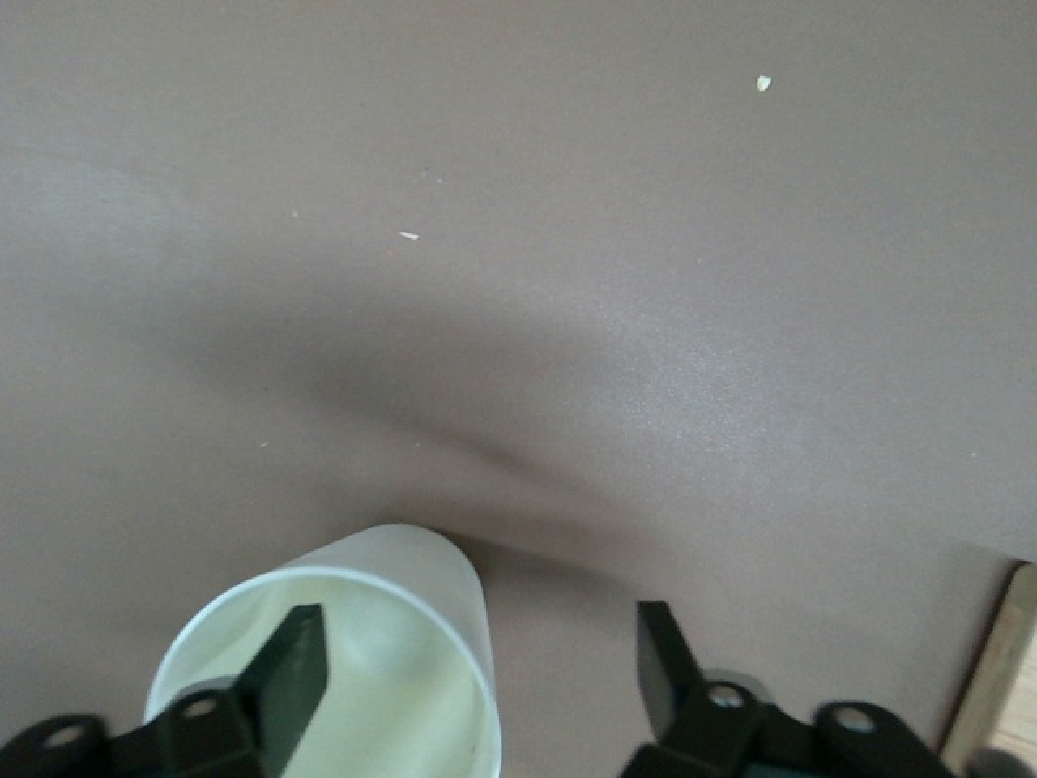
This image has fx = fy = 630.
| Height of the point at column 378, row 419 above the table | 0.0 in |
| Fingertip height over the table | 1.8 in |
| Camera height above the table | 8.2 in |
